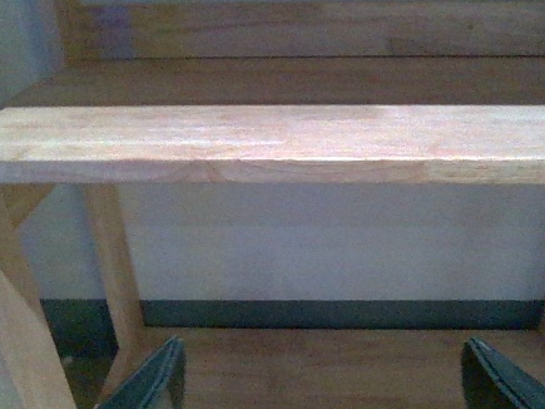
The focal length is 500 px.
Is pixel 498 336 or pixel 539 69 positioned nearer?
pixel 539 69

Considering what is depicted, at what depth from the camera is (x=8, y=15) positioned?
533 millimetres

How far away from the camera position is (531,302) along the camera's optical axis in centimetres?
72.5

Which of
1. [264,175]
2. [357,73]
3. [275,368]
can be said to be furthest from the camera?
[275,368]

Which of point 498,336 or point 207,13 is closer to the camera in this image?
point 207,13

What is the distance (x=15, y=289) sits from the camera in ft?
1.311

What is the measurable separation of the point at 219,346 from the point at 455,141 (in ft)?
1.658

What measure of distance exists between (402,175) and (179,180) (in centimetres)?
13.7

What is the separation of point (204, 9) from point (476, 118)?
0.305 metres

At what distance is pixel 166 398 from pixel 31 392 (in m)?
0.411

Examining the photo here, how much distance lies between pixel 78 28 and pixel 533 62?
1.534ft

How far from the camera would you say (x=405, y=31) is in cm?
52.9

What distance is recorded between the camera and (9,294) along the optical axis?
392 millimetres

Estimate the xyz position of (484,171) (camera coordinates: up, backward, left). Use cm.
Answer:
(2.0, -30.0, -12.7)

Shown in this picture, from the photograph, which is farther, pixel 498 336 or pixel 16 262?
pixel 498 336

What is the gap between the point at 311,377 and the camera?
0.671 meters

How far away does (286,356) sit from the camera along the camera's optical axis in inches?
27.56

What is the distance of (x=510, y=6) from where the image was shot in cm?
51.7

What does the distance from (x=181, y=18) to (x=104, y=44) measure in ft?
0.291

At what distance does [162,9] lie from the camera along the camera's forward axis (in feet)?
1.736

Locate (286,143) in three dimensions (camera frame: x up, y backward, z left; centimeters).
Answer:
(3.9, -32.5, -0.9)

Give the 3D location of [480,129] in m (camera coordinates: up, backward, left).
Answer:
(0.051, -0.342, -0.142)

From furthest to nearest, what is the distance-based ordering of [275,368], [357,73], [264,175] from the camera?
[275,368]
[357,73]
[264,175]
